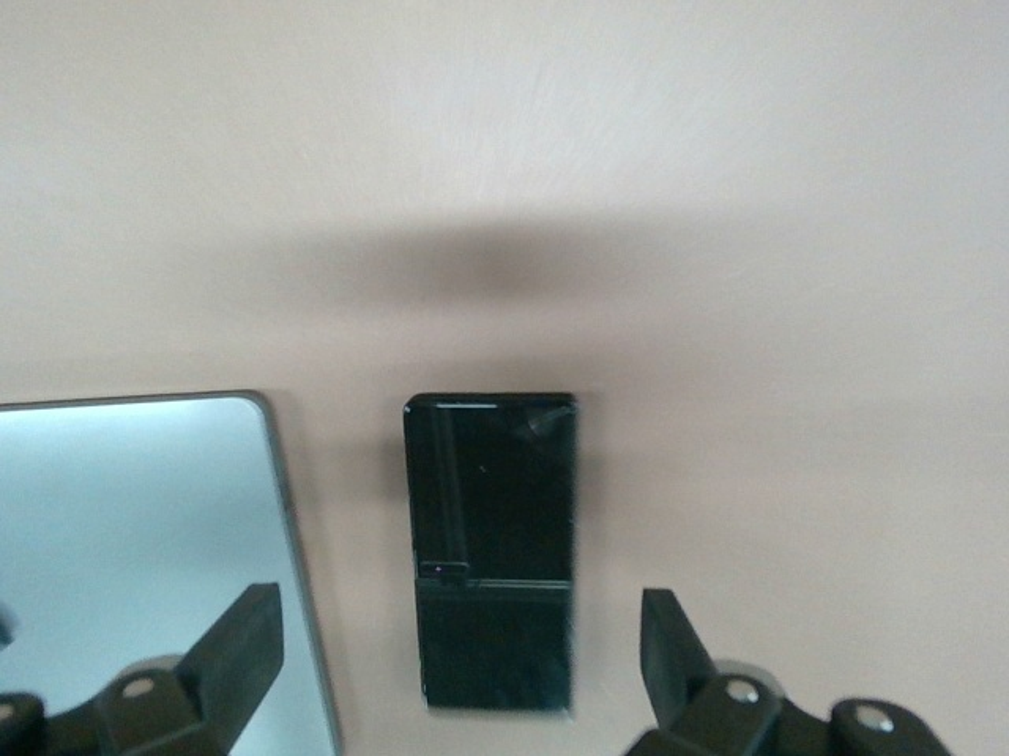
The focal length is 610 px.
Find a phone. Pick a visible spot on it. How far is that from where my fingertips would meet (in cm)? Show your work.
Where the fingertips would meet: pixel (468, 602), depth ≈ 16.4 cm
Phone: pixel (489, 455), depth ≈ 25.7 cm
Forward = object depth − fingertip depth = 25.7 − 16.4 = 9.3 cm
Right of the fingertips ≈ 0.3 cm
Down from the fingertips ≈ -2.8 cm
Straight-line distance = √(forward² + right² + down²) = √(9.3² + 0.3² + (-2.8)²) = 9.7 cm
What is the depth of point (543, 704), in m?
0.289
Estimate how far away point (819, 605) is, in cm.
28.3
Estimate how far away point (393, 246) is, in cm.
24.3
